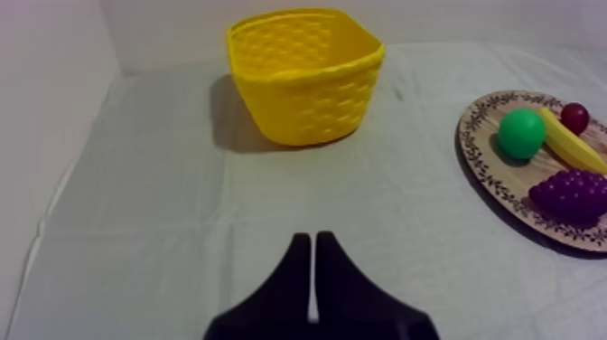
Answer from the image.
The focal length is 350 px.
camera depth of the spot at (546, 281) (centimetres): 27.8
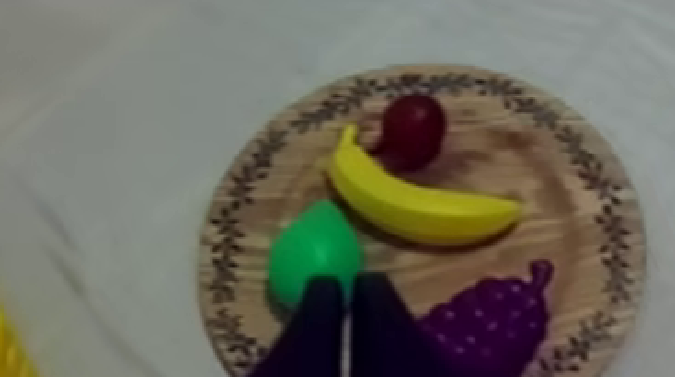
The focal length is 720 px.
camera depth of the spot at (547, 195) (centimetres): 52.6
